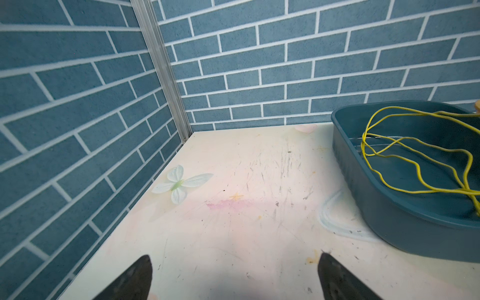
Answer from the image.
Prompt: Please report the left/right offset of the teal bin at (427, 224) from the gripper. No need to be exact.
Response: 16 centimetres right

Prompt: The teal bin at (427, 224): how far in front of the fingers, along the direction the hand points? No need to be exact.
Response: About 4 centimetres

